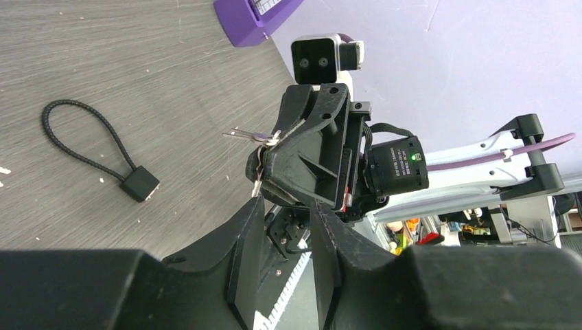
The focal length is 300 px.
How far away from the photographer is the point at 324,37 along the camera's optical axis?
0.26 metres

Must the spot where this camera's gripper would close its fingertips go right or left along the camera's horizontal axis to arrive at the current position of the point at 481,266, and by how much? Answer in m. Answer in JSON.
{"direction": "right", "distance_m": 0.024}

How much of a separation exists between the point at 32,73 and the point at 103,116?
0.246ft

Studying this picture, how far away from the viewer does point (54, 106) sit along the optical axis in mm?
315

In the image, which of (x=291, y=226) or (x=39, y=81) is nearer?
(x=39, y=81)

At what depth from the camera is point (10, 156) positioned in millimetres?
277

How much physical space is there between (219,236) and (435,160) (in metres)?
0.34

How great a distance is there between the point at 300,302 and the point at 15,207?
432 millimetres

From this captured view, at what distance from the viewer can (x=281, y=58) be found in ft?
2.36

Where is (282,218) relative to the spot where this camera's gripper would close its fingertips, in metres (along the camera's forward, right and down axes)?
(0.395, -0.013, 0.078)

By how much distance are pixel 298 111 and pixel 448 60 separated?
0.56 metres

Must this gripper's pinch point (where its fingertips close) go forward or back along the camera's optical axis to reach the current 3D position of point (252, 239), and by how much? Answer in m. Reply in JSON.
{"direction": "back", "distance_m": 0.062}

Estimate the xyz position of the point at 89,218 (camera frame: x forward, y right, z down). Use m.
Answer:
(0.313, -0.215, 0.057)

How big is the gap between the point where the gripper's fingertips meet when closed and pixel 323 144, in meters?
0.09

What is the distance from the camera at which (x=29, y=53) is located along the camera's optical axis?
311 millimetres

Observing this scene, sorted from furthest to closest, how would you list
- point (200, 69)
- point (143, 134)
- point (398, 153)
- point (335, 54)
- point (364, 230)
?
point (364, 230)
point (200, 69)
point (143, 134)
point (398, 153)
point (335, 54)

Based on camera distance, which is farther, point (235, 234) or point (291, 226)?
point (291, 226)

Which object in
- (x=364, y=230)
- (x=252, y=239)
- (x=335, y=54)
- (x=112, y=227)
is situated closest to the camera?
(x=252, y=239)

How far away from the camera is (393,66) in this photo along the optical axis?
2.240 ft

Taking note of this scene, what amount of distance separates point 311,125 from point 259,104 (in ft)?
1.38

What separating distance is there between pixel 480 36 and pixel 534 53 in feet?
0.35

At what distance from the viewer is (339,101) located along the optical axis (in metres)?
0.23

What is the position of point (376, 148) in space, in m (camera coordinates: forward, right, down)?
(0.304, 0.087, -0.017)

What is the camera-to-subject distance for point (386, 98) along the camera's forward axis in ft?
2.38

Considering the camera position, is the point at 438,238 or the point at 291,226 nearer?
the point at 291,226

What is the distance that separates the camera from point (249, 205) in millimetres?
123

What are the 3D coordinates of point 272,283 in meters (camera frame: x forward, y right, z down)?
(0.489, -0.031, 0.195)
